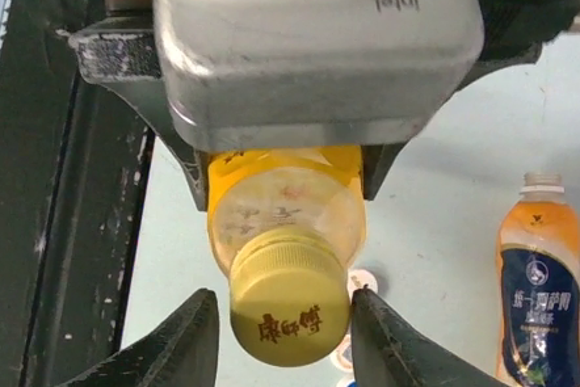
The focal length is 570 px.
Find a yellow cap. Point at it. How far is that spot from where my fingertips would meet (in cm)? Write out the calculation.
Where the fingertips would meet: pixel (282, 298), depth ~ 14.9 cm
Yellow cap: pixel (290, 301), depth ~ 13.4 cm
Ahead = object depth - fingertip depth = 13.4 - 14.9 = -1.5 cm
Right of the fingertips ~ 0.2 cm
Down from the fingertips ~ -0.1 cm
Total distance = sqrt(ahead**2 + right**2 + down**2) = sqrt((-1.5)**2 + 0.2**2 + (-0.1)**2) = 1.5 cm
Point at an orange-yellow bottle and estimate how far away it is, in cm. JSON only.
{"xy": [545, 337], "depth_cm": 39.9}
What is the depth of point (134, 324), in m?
0.423
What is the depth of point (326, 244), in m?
0.144
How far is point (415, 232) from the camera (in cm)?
44.9
